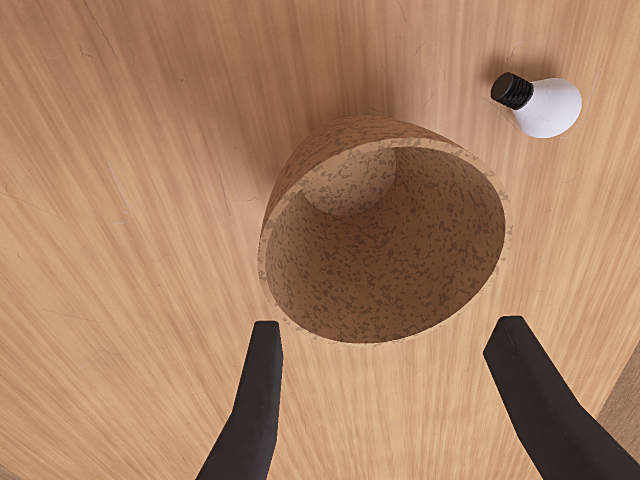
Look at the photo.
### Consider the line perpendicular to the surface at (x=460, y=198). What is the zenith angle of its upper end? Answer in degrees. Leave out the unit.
81

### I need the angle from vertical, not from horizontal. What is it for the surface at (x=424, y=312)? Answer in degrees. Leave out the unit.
3

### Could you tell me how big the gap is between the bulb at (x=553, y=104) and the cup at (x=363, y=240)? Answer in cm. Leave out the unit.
3.8

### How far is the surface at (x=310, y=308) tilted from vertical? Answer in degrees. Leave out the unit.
6

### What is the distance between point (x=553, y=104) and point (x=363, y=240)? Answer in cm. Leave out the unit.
9.9

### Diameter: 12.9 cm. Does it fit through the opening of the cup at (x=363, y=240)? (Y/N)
N.

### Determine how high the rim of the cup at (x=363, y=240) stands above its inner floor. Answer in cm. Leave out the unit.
7.3

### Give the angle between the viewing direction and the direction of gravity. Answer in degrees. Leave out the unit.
35

